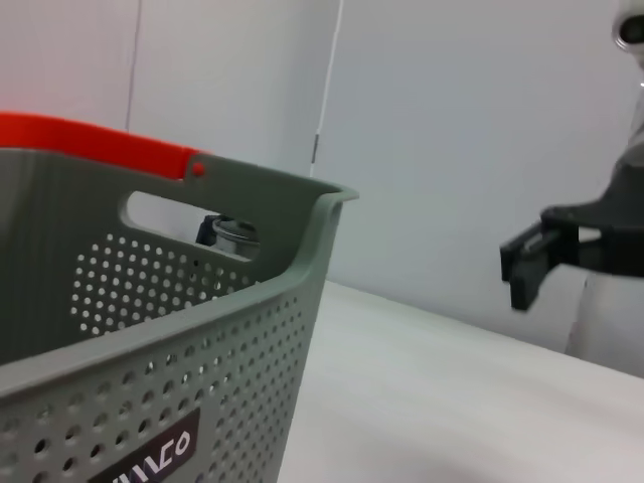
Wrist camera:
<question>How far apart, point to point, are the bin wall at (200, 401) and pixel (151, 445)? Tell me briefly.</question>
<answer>approx 2.8 centimeters</answer>
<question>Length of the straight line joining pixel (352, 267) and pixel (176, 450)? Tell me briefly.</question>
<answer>Estimated: 68.6 centimeters.</answer>
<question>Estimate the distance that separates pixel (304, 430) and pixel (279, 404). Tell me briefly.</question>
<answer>Around 15.0 centimeters.</answer>
